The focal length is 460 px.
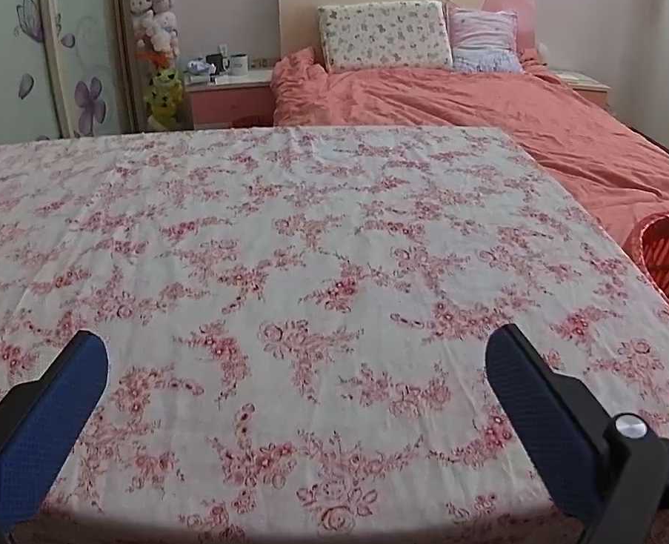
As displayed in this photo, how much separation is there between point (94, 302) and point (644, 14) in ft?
12.029

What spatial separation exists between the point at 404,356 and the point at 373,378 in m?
0.029

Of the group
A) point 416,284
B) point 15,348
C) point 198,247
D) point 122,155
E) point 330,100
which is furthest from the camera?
point 330,100

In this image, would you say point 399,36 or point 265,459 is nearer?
point 265,459

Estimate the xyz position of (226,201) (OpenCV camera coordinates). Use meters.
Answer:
(-0.116, -0.075, 0.478)

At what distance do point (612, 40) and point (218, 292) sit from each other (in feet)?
10.931

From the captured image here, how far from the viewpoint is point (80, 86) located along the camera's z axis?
1.667 m

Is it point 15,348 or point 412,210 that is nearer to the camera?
point 15,348

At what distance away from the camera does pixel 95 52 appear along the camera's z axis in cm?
179.0

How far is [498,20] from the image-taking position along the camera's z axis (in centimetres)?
217.3

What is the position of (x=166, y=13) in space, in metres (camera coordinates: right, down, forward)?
(-0.853, -1.300, 1.948)

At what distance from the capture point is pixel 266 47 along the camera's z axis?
2288 millimetres

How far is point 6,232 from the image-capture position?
40.8 cm

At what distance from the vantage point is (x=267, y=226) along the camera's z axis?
1.435 ft

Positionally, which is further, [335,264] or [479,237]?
[479,237]

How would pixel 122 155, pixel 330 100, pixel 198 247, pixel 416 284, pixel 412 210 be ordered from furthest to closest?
pixel 330 100 → pixel 122 155 → pixel 412 210 → pixel 198 247 → pixel 416 284

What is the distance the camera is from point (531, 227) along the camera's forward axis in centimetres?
44.1

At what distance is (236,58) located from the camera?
215.5cm

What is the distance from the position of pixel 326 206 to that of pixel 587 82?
8.608 ft

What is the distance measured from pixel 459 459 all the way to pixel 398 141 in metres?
0.484

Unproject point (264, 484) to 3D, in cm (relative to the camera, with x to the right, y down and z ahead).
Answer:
(-3.5, 11.5, 22.6)

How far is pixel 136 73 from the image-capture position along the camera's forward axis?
2.192 meters

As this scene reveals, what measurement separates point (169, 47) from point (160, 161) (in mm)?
1891
